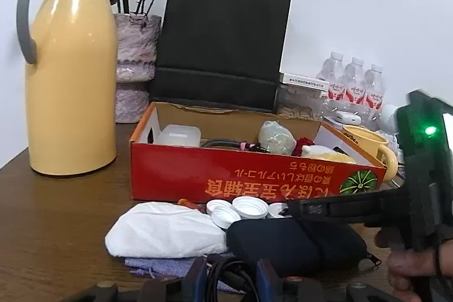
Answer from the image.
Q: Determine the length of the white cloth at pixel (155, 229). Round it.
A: Approx. 10 centimetres.
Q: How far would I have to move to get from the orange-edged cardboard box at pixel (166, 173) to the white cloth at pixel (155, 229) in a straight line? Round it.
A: Approx. 8 centimetres.
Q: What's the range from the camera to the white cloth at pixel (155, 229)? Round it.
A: Approx. 26 centimetres.
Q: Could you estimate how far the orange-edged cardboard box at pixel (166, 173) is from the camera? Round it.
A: Approx. 32 centimetres.
